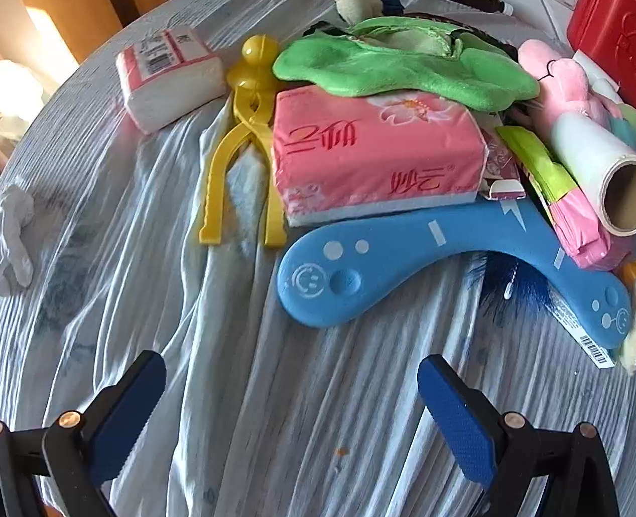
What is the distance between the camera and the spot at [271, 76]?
around 7.8 inches

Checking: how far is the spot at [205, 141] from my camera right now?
around 7.7 inches

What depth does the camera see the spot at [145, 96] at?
around 7.4 inches

